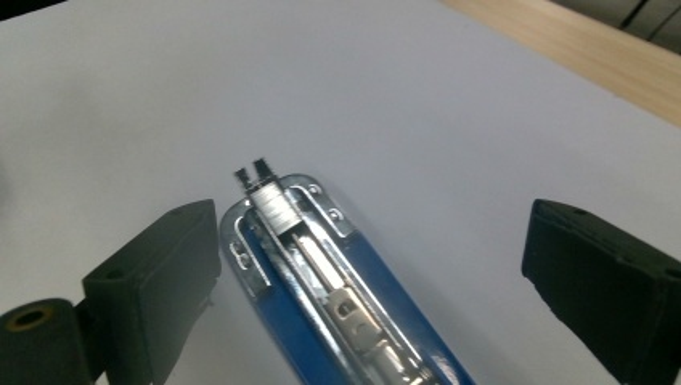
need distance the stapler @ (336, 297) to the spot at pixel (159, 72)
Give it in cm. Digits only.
22.9

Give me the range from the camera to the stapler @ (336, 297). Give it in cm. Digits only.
12.3

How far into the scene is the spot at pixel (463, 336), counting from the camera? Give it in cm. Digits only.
14.2

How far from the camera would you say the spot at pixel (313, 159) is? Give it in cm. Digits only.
20.0

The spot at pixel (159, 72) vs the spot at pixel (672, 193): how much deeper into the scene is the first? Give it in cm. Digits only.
9.0

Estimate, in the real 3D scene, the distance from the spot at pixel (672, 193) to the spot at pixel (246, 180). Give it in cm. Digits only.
20.3

